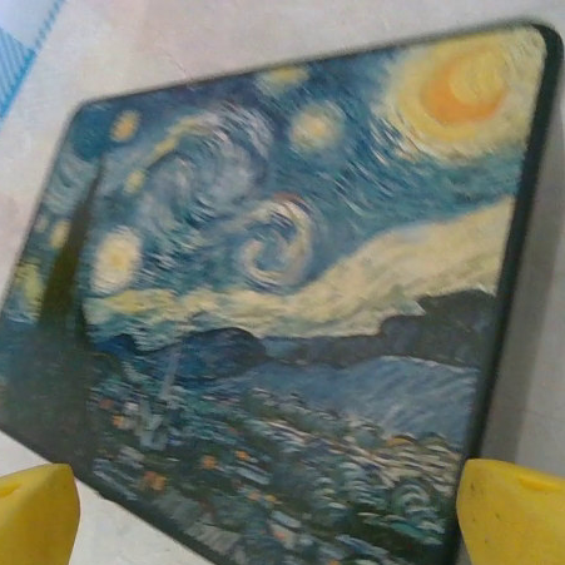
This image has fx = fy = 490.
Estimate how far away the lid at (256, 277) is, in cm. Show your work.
Physical size ≈ 17.4 cm
Endpoints: (197, 551), (303, 61)
Apparent size = √((303 − 197)² + (551 − 61)²) = 501 px
Depth = focal length × physical size / apparent size = 490 × 17.4 / 501 = 17.0 cm
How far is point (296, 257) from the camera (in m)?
0.16
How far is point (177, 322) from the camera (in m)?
0.18
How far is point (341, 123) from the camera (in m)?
0.17
